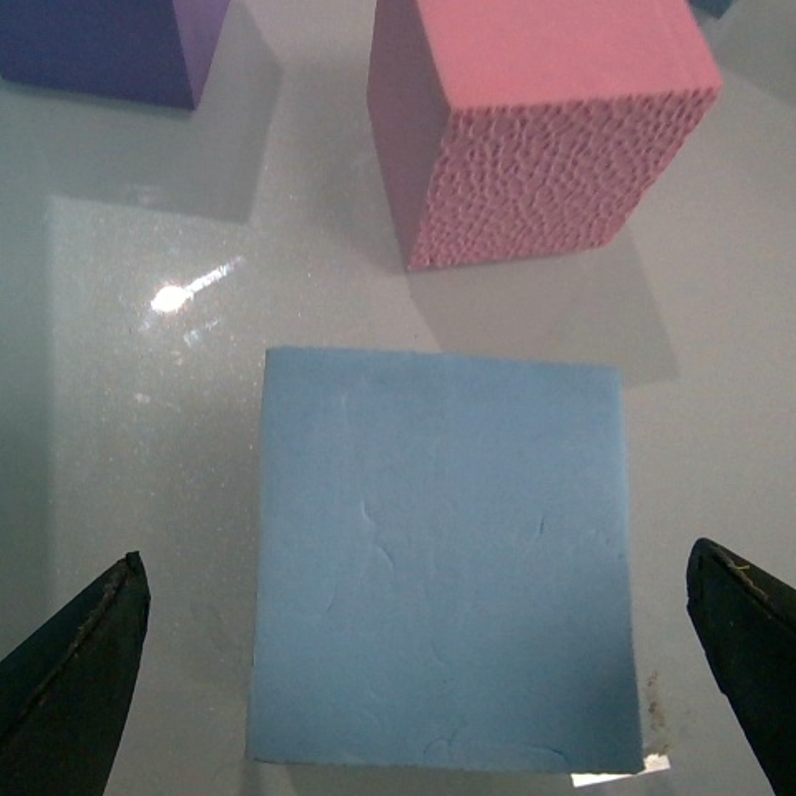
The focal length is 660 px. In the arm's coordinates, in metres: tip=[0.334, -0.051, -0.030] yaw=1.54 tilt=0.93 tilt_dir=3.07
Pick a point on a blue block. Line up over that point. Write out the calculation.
Blue block: pixel (443, 499)
Spot straight below the gripper: (397, 546)
Offset right in the image ≈ 0.006 m
Offset up in the image ≈ 0.005 m
Image right, in the arm's axes = (cos(yaw), sin(yaw)) = (cos(1.54), sin(1.54)) = (0.031, 1.000)
Image up, in the arm's axes = (-sin(yaw), cos(yaw)) = (-1.000, 0.031)
Move = offset right × image right + offset up × image up = 0.006 × (0.031, 1.000) + 0.005 × (-1.000, 0.031) = (-0.005, 0.006) m
Goal = tip + move = (0.334, -0.051) + (-0.005, 0.006) = (0.329, -0.045) m
Length of the move = √((-0.005)² + 0.006²) = 0.008 m
Lined up already (within 0.02 m)? 0.008 < 0.02, so yes
